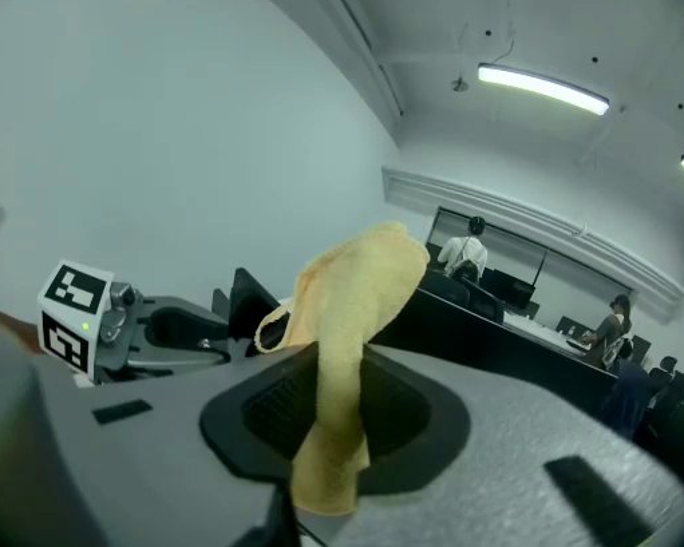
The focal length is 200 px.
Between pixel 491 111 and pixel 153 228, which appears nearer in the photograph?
pixel 153 228

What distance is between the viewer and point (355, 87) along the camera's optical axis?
5.974 feet

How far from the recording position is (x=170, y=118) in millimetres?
639

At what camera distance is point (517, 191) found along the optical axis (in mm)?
2149

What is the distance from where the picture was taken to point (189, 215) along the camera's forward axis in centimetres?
96.8

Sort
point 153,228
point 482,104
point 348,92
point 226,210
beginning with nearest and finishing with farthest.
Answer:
point 153,228, point 226,210, point 348,92, point 482,104

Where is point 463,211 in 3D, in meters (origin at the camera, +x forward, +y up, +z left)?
(2.782, 0.918, -1.920)

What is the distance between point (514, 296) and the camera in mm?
2356

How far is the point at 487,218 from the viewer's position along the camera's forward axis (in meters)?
2.645

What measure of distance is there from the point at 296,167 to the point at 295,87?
0.640 meters

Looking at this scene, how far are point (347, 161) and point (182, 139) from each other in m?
1.640

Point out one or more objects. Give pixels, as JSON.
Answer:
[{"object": "cloth", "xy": [343, 309]}]

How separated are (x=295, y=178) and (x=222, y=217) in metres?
0.686

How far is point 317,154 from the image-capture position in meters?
1.608

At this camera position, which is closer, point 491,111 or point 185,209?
point 185,209

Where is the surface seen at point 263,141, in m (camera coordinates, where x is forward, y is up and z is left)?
(1.138, 0.897, 0.545)

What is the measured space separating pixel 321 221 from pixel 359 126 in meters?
1.190

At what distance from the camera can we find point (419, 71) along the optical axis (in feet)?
5.953
